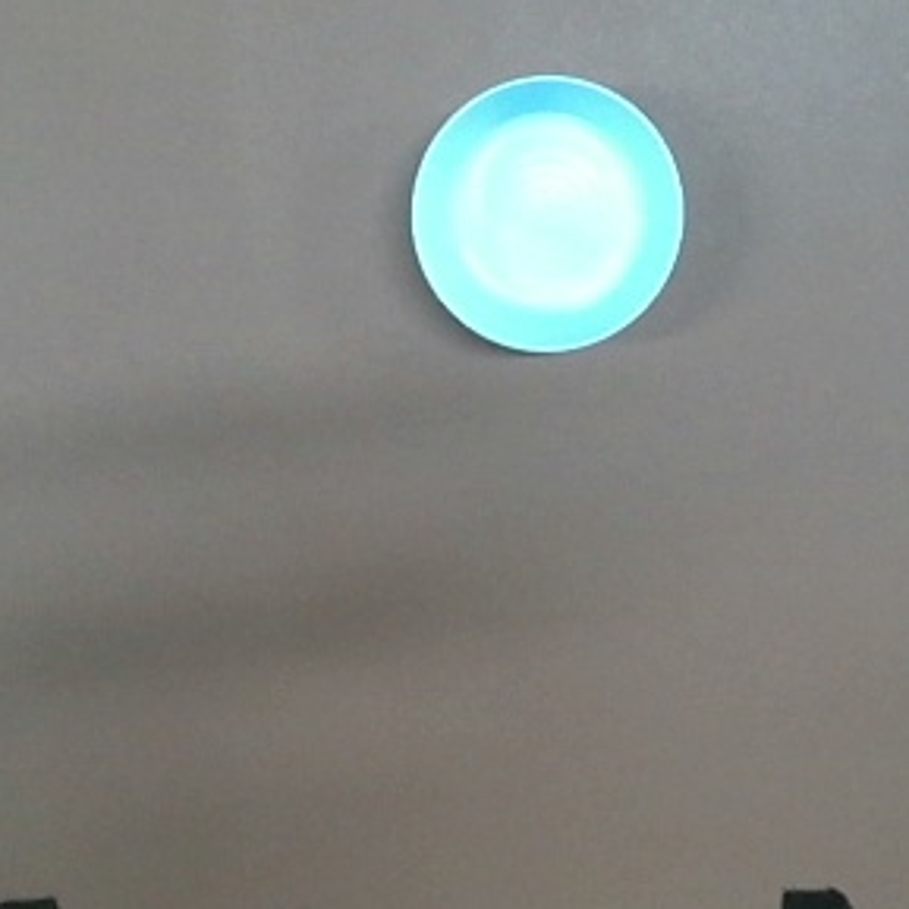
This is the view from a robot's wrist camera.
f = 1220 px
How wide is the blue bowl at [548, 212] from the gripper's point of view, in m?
0.125 m
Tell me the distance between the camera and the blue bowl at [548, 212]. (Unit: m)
0.576 m
